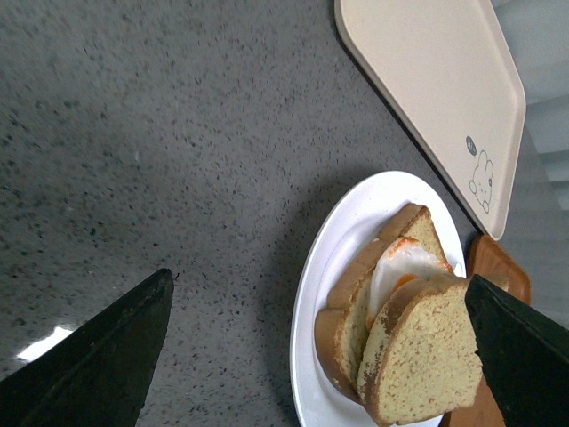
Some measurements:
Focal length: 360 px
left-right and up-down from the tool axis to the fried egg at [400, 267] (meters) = right: 0.07 / down: 0.09
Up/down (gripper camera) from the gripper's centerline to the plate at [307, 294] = down
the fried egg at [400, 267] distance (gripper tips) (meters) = 0.17
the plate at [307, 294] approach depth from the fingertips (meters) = 0.07
